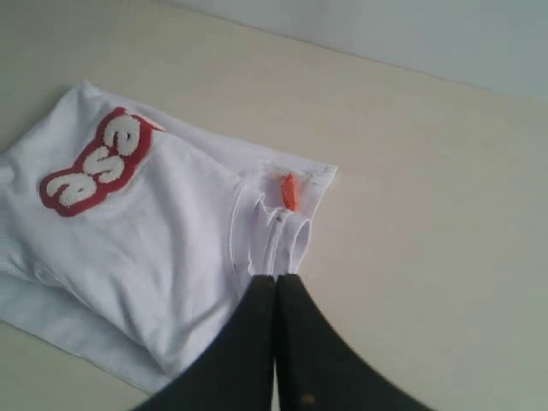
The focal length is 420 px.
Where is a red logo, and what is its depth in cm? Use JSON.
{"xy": [105, 166], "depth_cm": 41.8}
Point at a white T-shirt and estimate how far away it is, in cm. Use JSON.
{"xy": [149, 216], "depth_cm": 38.7}
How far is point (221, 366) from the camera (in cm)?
7.2
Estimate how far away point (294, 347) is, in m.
0.080
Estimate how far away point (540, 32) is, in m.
0.455
